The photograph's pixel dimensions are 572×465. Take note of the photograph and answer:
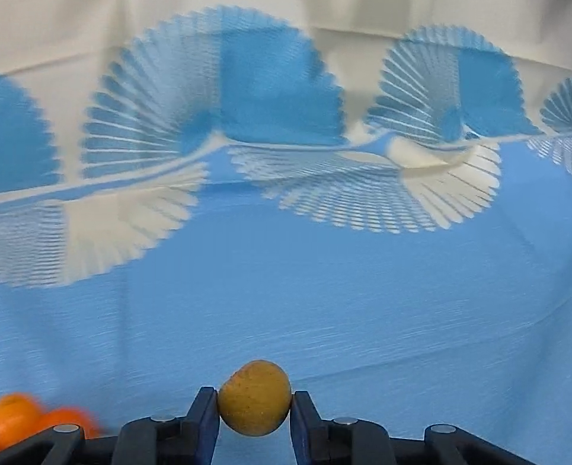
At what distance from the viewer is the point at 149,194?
37.4 centimetres

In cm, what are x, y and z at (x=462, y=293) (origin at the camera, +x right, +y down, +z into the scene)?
(11.9, 3.8, 28.1)

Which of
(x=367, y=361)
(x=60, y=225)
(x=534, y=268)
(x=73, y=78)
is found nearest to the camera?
(x=367, y=361)

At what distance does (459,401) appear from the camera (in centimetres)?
21.4

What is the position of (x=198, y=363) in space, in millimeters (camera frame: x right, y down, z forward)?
(-50, 74, 241)

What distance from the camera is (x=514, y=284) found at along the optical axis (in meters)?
0.284

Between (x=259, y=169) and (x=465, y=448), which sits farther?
(x=259, y=169)

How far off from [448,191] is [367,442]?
12.80 inches

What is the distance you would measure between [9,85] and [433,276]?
1.363 feet

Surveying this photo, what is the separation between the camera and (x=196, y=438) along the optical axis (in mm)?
92

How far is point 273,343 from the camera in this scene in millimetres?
252

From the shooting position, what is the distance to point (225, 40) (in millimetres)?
389

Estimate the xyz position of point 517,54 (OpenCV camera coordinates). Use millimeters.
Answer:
(298, -238, 487)

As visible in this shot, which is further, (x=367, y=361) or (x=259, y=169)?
(x=259, y=169)

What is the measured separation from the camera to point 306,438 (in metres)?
0.097

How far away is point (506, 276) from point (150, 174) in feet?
1.031

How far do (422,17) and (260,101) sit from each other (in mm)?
217

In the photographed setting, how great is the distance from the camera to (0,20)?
33.3 centimetres

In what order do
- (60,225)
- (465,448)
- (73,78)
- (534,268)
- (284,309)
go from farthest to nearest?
(73,78)
(60,225)
(534,268)
(284,309)
(465,448)

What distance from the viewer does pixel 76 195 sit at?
1.250 ft

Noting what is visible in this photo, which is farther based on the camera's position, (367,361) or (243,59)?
(243,59)

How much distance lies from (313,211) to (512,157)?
223 millimetres

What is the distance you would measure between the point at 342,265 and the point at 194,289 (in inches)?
4.05
